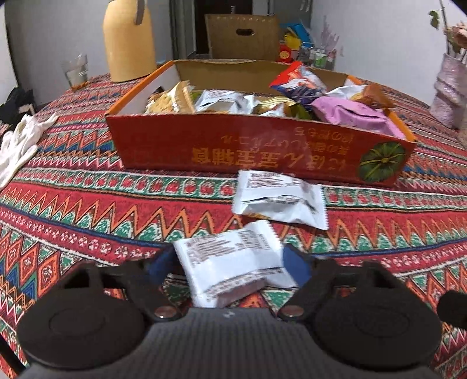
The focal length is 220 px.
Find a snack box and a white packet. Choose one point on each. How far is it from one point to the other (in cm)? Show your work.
Snack box: at (213, 142), depth ≈ 19.4 cm
White packet: at (268, 195), depth ≈ 18.0 cm
Difference across the image ≈ 6.7 cm
Depth difference = 19.4 - 18.0 = 1.4 cm
Straight-line distance = sqrt(difference across the image^2 + depth difference^2) = sqrt(6.7^2 + 1.4^2) = 6.8 cm
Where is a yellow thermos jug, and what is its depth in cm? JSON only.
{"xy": [130, 52], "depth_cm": 43.3}
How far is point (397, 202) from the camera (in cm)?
19.9
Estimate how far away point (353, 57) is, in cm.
123.1
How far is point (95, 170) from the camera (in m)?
0.230
